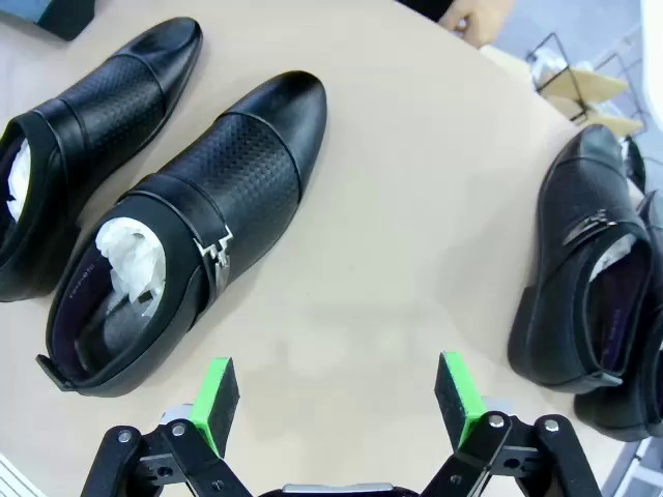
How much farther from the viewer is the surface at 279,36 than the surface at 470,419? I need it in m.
about 0.205 meters
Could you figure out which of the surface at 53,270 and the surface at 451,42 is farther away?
the surface at 451,42
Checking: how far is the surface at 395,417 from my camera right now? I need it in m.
about 0.272 meters
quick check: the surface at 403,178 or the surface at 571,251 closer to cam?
the surface at 571,251
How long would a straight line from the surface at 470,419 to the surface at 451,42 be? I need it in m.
about 0.353 meters
